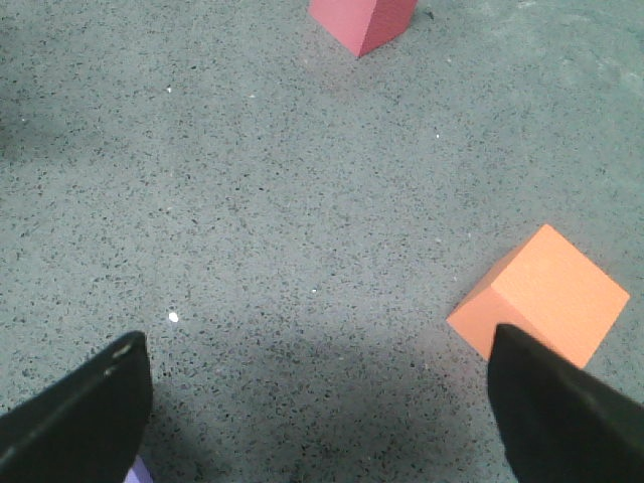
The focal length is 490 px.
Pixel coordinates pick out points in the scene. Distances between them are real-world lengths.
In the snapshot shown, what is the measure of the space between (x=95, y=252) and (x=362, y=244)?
0.541 ft

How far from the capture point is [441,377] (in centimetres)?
29.8

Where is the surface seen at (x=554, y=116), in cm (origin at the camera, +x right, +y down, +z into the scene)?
(20.1, -9.7, 42.5)

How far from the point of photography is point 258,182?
33.7cm

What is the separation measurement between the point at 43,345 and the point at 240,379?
0.105 m

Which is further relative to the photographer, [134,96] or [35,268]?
[134,96]

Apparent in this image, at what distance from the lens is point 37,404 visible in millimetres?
83

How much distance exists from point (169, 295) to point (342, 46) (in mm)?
251

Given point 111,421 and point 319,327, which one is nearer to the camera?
point 111,421

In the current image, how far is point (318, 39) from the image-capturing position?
16.22 inches

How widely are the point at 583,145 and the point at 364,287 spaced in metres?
0.239

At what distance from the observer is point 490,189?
1.223 ft

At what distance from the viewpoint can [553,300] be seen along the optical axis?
0.265m

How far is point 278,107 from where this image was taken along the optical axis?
37.0 centimetres

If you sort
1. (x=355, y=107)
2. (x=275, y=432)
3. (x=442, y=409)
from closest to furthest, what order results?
(x=275, y=432)
(x=442, y=409)
(x=355, y=107)

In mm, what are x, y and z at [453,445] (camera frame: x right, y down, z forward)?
(76, 121, 281)

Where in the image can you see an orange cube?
(548, 296)

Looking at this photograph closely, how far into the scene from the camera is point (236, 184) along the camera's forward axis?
0.333 meters
